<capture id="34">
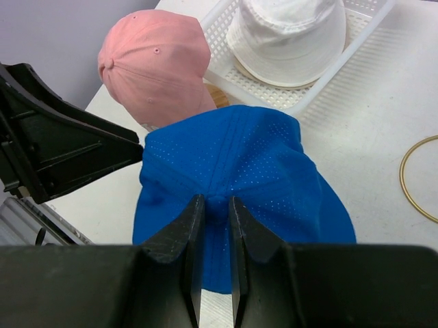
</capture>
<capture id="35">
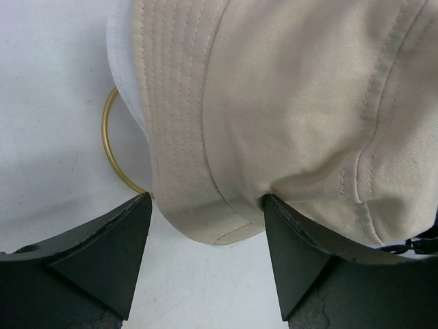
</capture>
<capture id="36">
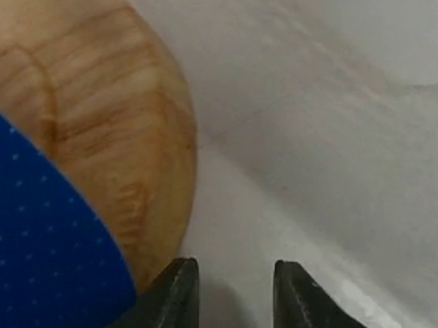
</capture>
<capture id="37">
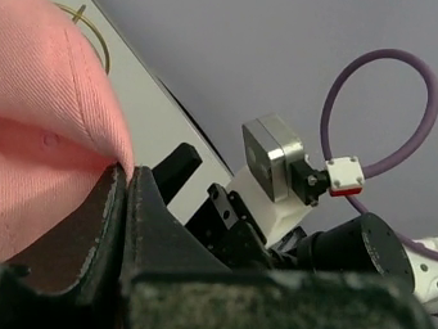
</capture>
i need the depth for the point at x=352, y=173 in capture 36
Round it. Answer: 6 in
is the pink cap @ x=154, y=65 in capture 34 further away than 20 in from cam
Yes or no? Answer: no
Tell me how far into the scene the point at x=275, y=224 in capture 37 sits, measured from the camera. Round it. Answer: 13 in
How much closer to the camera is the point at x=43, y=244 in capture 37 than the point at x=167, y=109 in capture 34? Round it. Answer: 12 in
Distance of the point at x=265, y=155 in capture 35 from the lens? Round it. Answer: 5 in
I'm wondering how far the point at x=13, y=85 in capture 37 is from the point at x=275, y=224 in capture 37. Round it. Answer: 8 in
